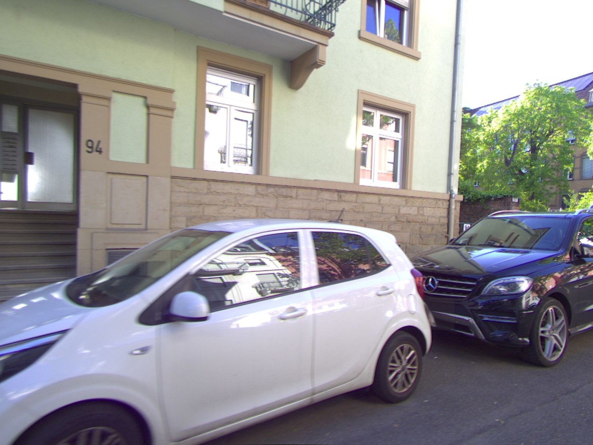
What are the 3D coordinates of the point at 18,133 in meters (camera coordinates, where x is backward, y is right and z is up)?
(-7.50, -5.77, 1.76)

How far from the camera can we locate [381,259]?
10.3ft

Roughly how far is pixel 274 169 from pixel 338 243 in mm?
4492

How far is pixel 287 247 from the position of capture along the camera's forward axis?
107 inches

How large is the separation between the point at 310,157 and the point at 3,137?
625 cm

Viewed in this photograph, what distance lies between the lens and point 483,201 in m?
12.1

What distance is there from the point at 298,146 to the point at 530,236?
469cm

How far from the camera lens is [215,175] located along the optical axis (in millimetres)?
6481

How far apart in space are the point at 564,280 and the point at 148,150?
237 inches

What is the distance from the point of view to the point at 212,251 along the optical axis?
2282 mm

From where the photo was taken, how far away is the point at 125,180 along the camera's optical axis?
226 inches

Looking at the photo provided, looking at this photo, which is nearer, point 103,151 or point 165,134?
point 103,151

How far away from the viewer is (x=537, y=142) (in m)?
39.0

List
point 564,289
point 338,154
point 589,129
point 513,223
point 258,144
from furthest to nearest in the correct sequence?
1. point 589,129
2. point 338,154
3. point 258,144
4. point 513,223
5. point 564,289

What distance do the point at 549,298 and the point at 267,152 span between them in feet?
16.4

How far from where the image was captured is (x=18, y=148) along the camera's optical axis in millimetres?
7512

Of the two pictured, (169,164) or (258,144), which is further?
(258,144)

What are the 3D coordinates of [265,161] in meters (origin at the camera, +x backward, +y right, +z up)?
(-7.08, -0.61, 1.14)

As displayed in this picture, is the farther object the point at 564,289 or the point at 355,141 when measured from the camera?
the point at 355,141

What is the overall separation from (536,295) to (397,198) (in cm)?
519

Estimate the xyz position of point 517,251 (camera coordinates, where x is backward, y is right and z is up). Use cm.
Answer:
(-438, 263, -34)

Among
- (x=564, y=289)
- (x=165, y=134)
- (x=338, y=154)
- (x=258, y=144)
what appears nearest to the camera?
(x=564, y=289)

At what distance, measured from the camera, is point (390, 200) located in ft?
29.0
